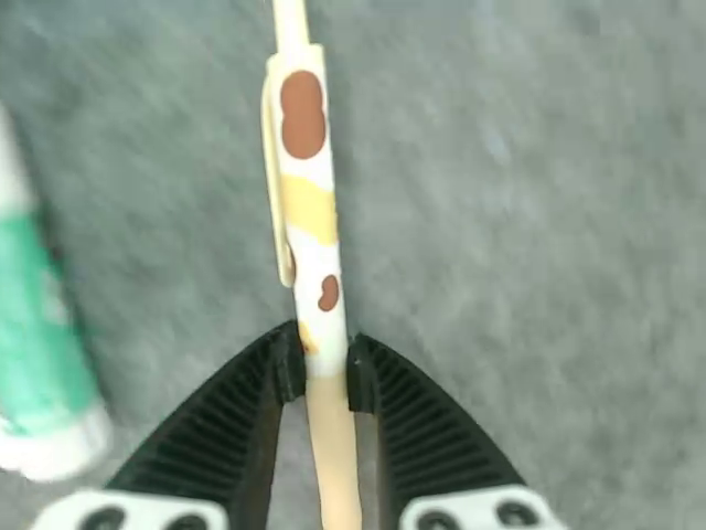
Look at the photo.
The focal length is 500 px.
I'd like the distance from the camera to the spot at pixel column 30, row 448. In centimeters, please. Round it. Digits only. 11
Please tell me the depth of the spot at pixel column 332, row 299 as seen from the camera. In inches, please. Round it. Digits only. 4
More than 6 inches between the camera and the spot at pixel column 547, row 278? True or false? false
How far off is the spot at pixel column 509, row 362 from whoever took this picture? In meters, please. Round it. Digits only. 0.12
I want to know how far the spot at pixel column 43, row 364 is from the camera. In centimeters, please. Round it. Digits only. 10
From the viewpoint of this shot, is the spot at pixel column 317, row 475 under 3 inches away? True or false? false
